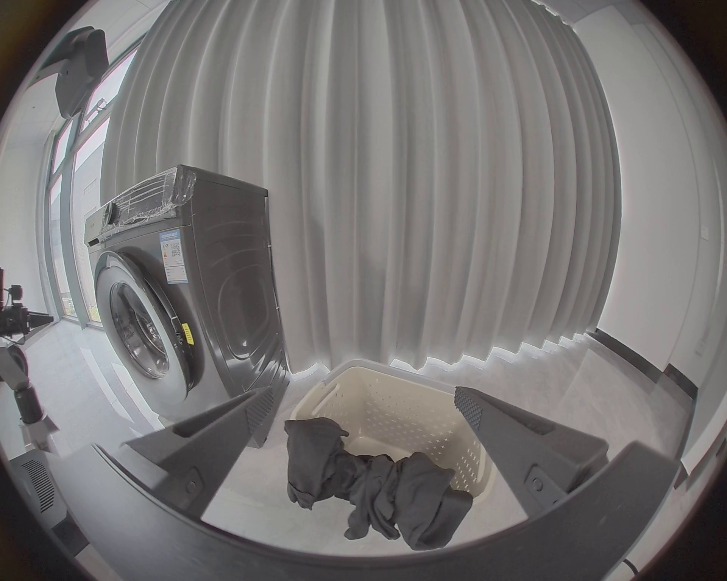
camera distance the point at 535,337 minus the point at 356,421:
40 centimetres
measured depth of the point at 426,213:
72 centimetres
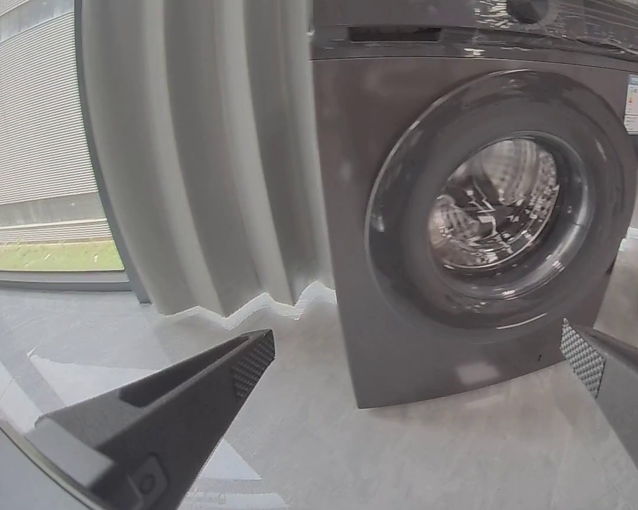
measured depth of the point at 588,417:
50 centimetres
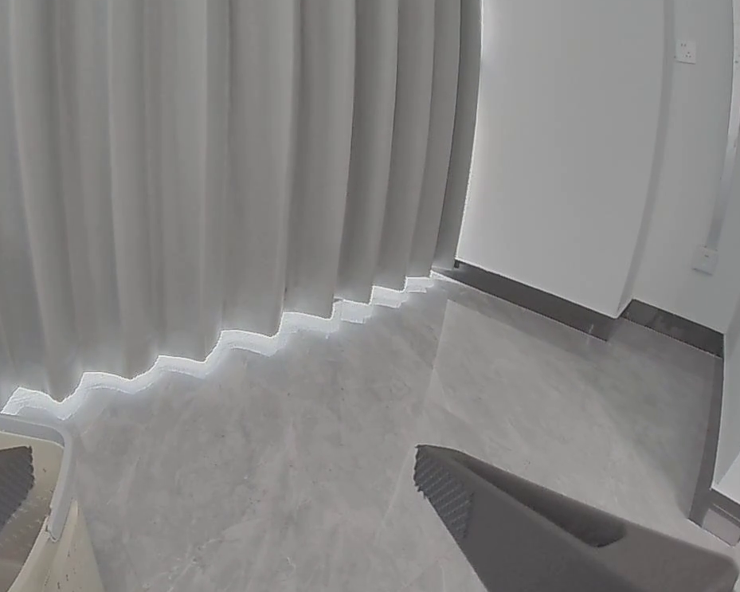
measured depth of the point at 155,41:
69 centimetres
